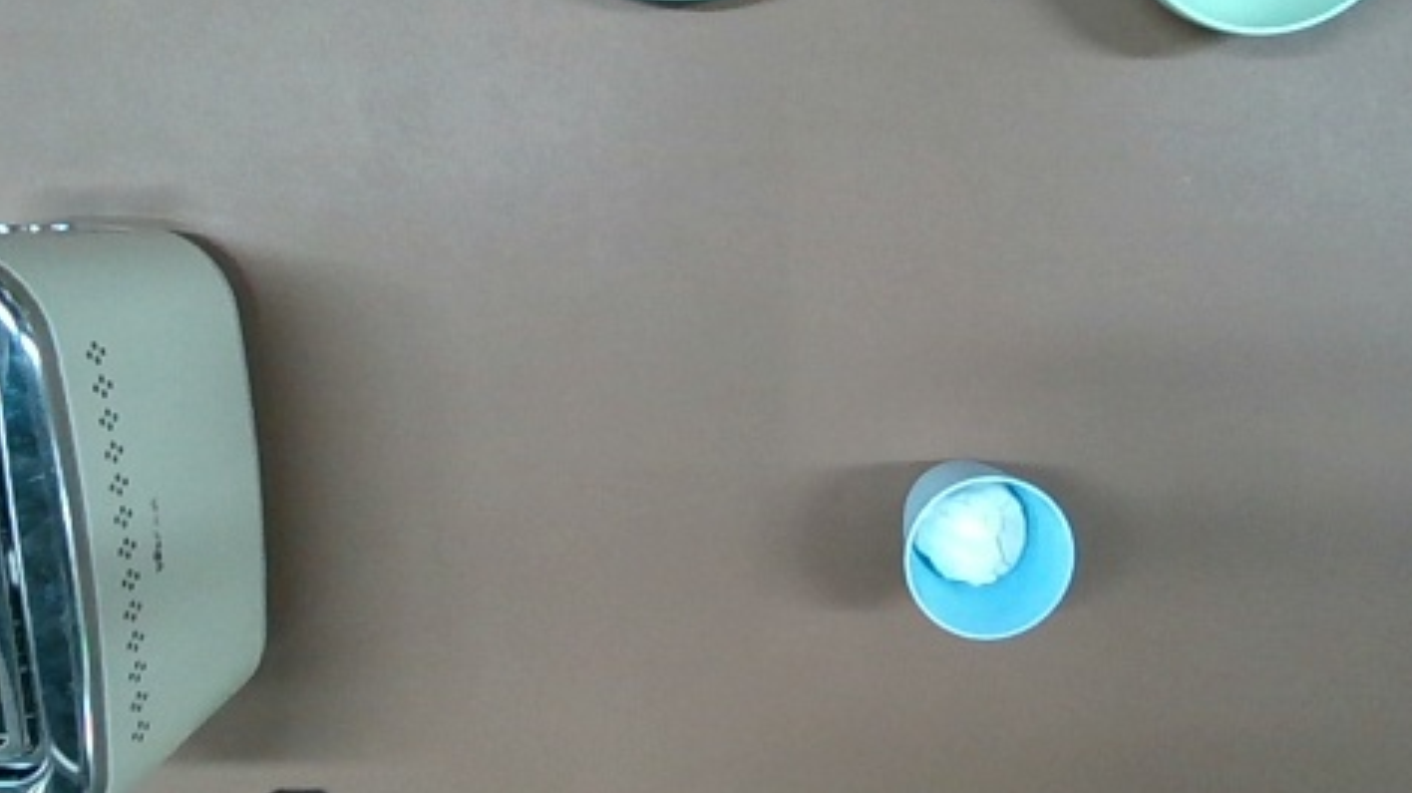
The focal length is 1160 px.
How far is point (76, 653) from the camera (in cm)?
44.5
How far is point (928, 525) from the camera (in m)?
0.577
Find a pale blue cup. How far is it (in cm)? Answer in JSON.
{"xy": [1000, 608], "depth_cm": 54.9}
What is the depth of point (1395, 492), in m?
0.603
